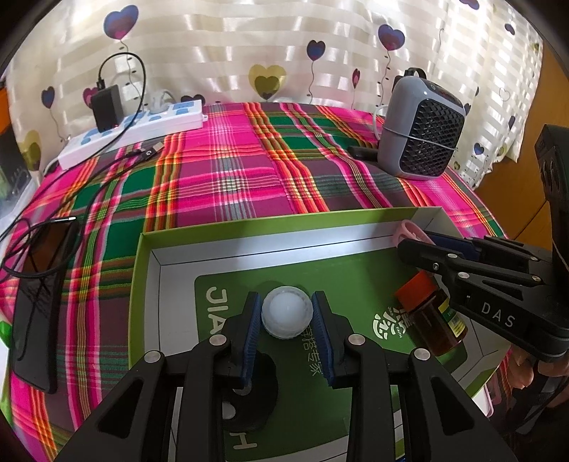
[request] Depth to the red cap near x=416, y=291, please.
[reply] 11.7 cm
[request] The small round white translucent cap near x=287, y=313 is how far from the camera?
[reply] 10.8 cm
[request] How far apart, point to point, are the plaid tablecloth near x=249, y=178 and the red cap near x=416, y=291?
[reply] 16.9 cm
[request] Say the depth of the plaid tablecloth near x=249, y=178.
[reply] 20.0 cm
[request] how far is the surface at x=211, y=216 from the small round white translucent cap near x=287, y=313 in real life
[reply] 10.1 cm
[request] Does the surface at x=200, y=203 lie farther from the camera than the surface at x=235, y=305?
[reply] Yep
